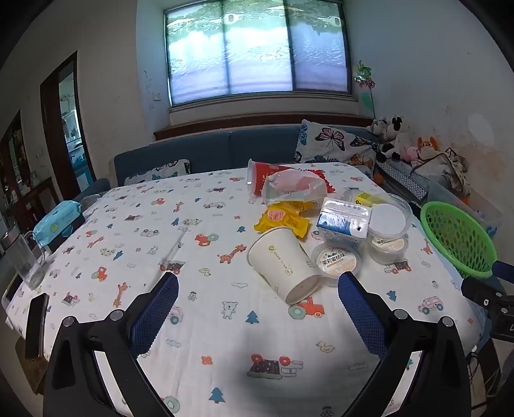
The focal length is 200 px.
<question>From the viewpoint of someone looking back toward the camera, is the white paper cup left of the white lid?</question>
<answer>no</answer>
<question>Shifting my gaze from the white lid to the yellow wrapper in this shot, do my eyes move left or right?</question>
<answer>left</answer>
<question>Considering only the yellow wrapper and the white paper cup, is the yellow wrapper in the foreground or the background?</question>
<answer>the background</answer>
